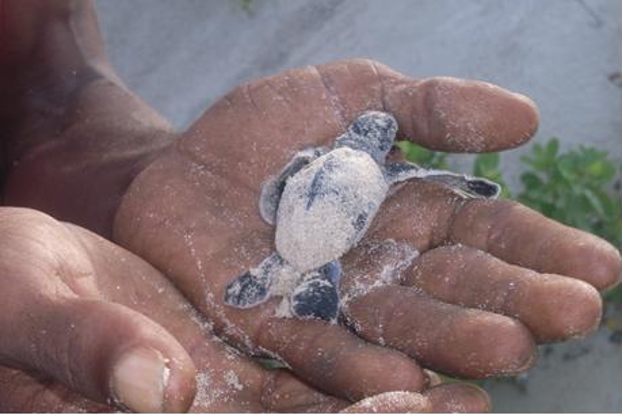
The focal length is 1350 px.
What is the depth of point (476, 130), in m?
0.423
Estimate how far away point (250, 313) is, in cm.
42.0
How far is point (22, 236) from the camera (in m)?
0.366
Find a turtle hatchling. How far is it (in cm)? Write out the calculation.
Pixel: (331, 214)
Edges: (239, 307), (396, 122)
Apparent size = sqrt((396 - 239)**2 + (307 - 122)**2) = 243 px
True size ~ 7.8 cm
Depth = focal length * true size / apparent size = 1350 * 7.8 / 243 = 43.3 cm
